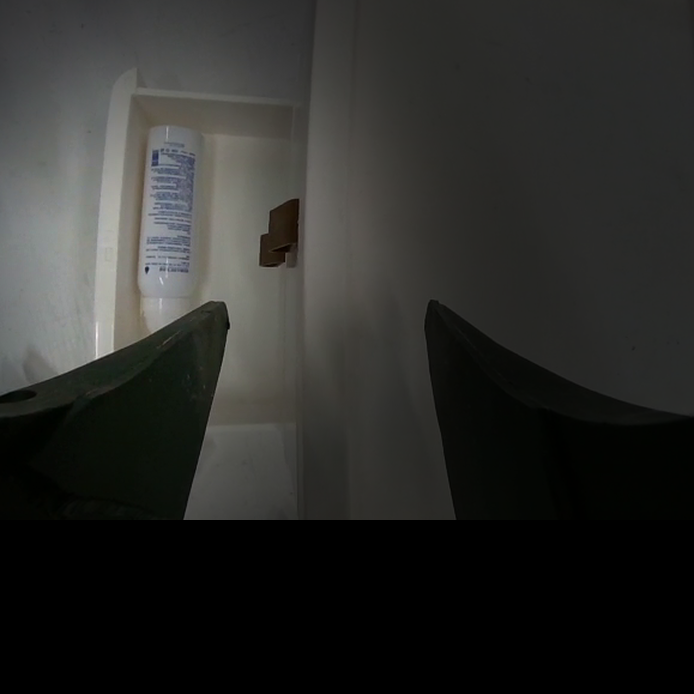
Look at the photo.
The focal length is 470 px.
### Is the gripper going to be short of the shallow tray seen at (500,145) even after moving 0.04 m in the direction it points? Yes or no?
Yes

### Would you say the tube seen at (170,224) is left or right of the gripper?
Left

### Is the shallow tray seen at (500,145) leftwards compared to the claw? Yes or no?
No

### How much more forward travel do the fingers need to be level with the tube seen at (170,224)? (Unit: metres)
0.157 m

